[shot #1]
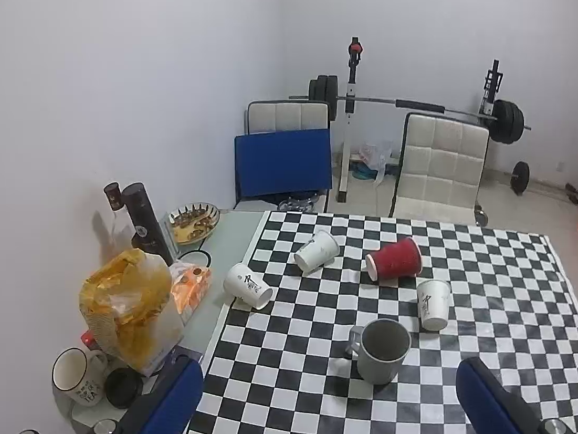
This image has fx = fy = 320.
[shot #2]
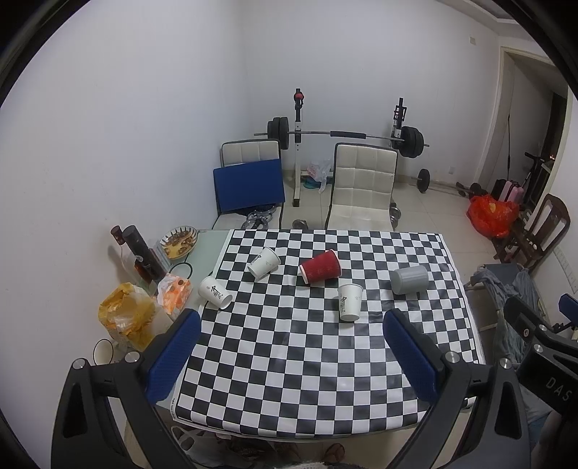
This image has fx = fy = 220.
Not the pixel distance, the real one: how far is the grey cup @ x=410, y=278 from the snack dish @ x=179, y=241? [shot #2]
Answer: They're about 0.849 metres apart.
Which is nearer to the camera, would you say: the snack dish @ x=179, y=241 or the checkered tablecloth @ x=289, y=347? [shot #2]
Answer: Closer: the checkered tablecloth
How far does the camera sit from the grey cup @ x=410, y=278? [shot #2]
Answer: Around 0.591 metres.
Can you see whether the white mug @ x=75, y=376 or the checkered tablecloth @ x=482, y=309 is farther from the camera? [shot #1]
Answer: The checkered tablecloth is farther.
